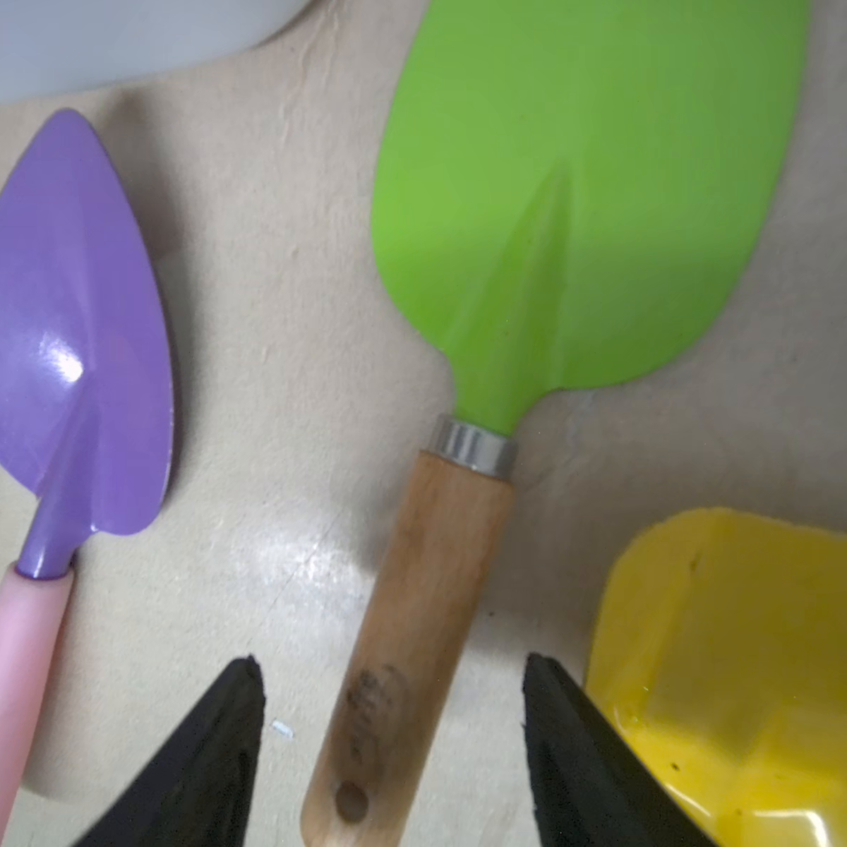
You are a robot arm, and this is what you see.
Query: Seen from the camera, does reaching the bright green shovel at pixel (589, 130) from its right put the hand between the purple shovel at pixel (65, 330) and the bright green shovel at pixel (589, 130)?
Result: no
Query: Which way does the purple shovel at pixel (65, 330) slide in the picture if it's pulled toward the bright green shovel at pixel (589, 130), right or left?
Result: right
